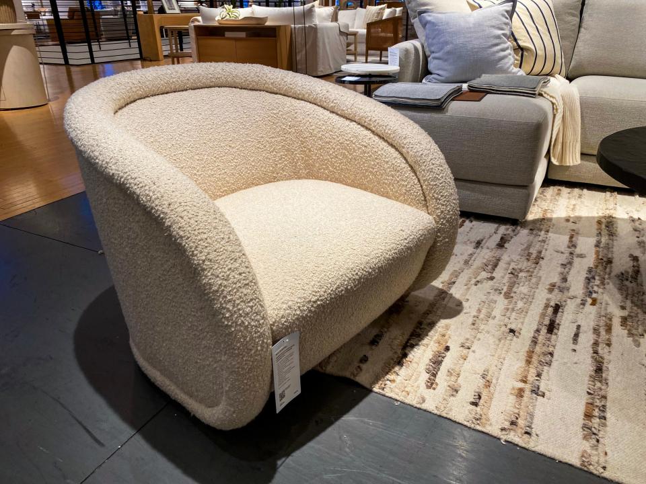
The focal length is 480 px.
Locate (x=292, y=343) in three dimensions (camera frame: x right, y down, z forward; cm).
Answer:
(-5, 17, 82)

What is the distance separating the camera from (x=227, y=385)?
78cm

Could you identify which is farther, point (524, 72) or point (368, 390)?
point (524, 72)

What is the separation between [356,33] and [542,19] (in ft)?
3.44

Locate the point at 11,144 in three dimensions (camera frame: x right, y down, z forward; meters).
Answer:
(-1.92, -0.60, 2.97)

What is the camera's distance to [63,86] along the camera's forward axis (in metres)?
4.00

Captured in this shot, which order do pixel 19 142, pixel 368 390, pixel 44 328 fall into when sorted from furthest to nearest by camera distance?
pixel 19 142 → pixel 44 328 → pixel 368 390

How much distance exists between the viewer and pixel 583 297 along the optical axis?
1402mm

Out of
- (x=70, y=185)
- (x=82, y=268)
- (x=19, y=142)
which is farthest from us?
(x=19, y=142)

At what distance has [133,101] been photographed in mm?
1060

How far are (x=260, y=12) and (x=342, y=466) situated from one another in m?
1.90

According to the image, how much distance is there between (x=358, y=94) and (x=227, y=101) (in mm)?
324

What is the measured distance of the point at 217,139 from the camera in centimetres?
116

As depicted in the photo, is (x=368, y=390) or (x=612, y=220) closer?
(x=368, y=390)

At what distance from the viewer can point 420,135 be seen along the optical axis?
113cm

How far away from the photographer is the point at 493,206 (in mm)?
1887

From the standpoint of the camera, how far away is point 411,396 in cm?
104

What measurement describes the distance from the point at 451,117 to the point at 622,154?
0.68 m

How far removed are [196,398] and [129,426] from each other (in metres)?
0.18

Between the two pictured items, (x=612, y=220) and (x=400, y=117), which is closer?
(x=400, y=117)

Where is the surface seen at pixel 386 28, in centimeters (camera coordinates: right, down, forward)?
(40, -134, 301)

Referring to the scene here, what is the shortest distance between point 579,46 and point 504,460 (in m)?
2.52

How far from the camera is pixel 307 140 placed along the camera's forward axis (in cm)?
125
